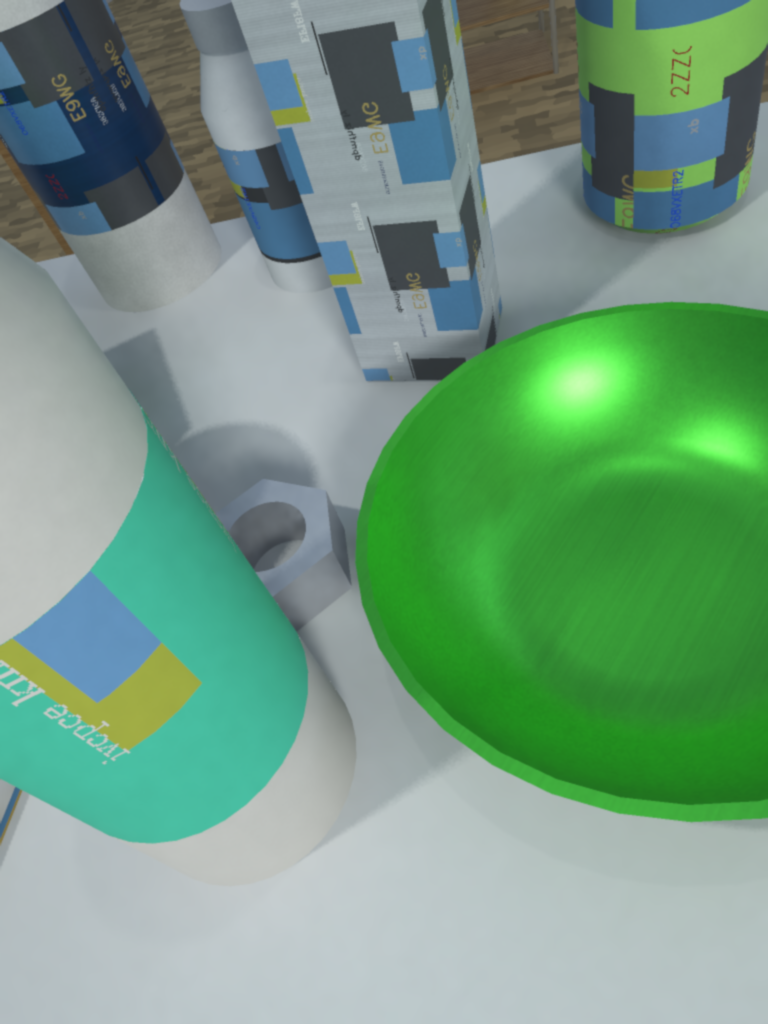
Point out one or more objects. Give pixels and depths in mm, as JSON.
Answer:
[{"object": "nut", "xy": [283, 522], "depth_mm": 240}]

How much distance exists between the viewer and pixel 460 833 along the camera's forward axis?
0.598 ft

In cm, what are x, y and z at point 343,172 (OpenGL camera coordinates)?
(-1.1, 9.5, -21.6)

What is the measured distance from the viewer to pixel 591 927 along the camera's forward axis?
16.5cm

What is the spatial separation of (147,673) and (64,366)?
48mm

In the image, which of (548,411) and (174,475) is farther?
(548,411)

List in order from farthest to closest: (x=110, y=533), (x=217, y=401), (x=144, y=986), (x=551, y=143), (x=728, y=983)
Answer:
(x=551, y=143) → (x=217, y=401) → (x=144, y=986) → (x=728, y=983) → (x=110, y=533)

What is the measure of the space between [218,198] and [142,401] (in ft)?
5.757

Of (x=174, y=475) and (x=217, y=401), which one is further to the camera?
(x=217, y=401)

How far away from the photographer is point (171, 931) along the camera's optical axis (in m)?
0.185

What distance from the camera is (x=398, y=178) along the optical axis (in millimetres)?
214

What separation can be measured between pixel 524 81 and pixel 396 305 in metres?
1.909

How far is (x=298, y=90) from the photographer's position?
20.0cm

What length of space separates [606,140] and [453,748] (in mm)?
213

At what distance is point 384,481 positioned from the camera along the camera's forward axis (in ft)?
0.675

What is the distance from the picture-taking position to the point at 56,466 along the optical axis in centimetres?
9.4

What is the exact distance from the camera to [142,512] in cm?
11.0

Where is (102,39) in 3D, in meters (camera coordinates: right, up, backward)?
(-0.100, 0.169, -0.277)
